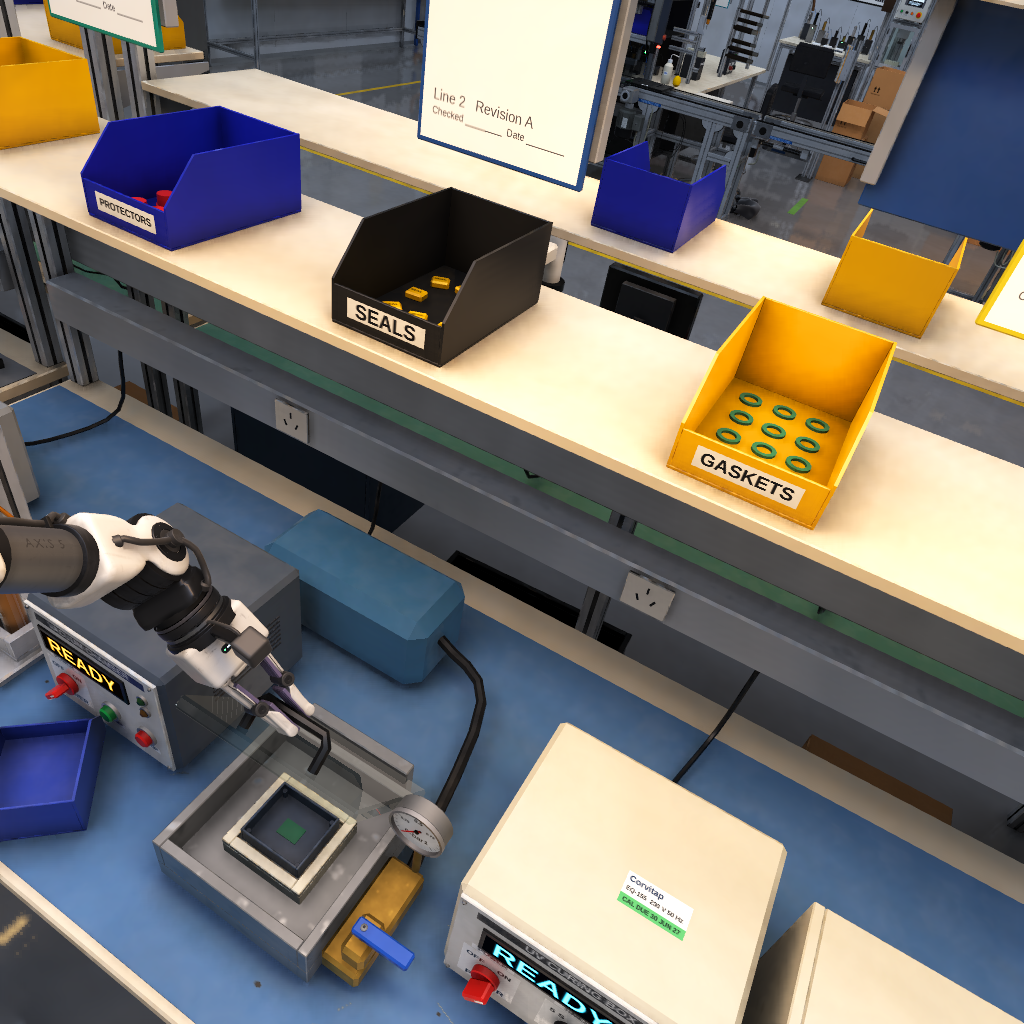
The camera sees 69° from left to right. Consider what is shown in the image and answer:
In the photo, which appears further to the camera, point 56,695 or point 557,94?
point 56,695

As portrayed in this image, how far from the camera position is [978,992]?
3.022ft

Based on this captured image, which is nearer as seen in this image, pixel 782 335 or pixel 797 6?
pixel 782 335

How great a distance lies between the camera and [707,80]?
5918 mm

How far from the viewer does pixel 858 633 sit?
137.4 cm

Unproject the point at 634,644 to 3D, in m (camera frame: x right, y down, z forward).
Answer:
(0.394, 0.426, 2.410)

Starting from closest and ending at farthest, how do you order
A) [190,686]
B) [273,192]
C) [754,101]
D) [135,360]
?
[190,686] < [273,192] < [135,360] < [754,101]

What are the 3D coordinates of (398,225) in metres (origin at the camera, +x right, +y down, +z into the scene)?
(-0.127, -0.320, 0.837)

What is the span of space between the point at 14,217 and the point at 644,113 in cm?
484.3

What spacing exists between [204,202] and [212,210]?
16mm

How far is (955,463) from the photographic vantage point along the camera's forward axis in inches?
30.90

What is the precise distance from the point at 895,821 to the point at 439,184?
119.7 cm

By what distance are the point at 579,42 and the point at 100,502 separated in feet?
3.56

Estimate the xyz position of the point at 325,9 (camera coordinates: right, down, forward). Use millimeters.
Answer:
(-2044, -5508, 8217)

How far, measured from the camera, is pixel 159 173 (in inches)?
38.36

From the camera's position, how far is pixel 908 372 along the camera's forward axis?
4.34 m

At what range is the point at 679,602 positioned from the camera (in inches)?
41.17

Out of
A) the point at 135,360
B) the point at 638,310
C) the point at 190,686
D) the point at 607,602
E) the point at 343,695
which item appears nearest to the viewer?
the point at 190,686

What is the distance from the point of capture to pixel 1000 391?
965 mm

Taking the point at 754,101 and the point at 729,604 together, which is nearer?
the point at 729,604

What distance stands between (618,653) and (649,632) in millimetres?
1251

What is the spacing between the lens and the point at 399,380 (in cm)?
120.1

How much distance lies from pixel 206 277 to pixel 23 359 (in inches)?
41.81
